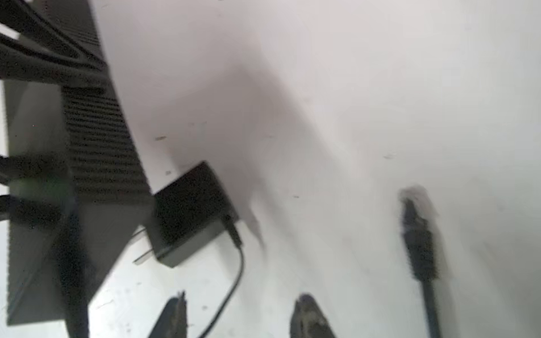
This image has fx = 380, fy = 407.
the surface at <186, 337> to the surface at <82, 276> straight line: 0.063 meters
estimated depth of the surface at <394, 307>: 0.218 meters
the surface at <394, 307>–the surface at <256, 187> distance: 0.095 meters
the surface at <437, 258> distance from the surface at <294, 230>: 0.076 meters
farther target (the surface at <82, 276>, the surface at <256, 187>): the surface at <256, 187>
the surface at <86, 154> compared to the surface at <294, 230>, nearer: the surface at <86, 154>
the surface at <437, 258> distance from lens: 0.222 meters
